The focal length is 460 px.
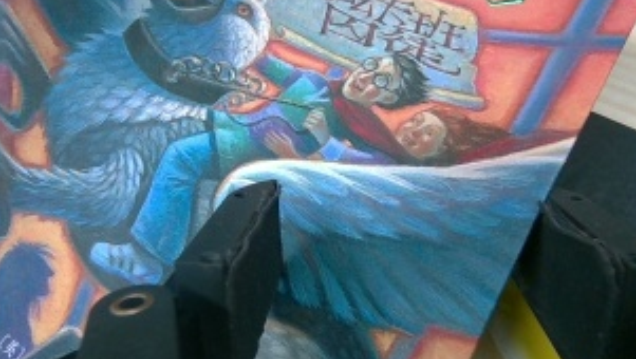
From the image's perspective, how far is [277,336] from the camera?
0.293ft

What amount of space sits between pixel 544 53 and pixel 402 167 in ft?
0.13

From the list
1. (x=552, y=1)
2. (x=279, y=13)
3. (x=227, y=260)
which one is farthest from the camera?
(x=279, y=13)

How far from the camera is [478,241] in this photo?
0.08m

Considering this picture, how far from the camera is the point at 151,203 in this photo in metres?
0.11

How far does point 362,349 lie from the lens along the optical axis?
0.274 feet

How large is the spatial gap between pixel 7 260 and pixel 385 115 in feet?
0.32

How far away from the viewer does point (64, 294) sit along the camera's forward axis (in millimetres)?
109

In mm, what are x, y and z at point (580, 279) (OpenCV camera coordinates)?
(41, 16, 68)

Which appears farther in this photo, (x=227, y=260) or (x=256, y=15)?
(x=256, y=15)

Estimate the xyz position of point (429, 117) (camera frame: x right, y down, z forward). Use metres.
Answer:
(0.023, -0.013, 0.094)

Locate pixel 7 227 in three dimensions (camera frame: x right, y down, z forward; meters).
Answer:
(-0.077, 0.012, 0.122)

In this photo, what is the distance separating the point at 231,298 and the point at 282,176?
0.04 m

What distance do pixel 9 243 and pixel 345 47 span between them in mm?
95

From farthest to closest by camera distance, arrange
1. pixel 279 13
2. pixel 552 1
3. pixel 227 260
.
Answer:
pixel 279 13
pixel 552 1
pixel 227 260

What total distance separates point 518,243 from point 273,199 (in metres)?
0.05

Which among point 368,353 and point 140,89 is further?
point 140,89

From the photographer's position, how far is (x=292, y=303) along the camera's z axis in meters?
0.09

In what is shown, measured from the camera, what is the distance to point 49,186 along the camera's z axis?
4.85 inches

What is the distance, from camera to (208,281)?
66 mm

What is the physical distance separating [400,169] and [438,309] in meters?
0.03

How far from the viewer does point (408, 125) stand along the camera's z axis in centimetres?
9.5

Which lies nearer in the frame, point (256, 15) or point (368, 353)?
point (368, 353)
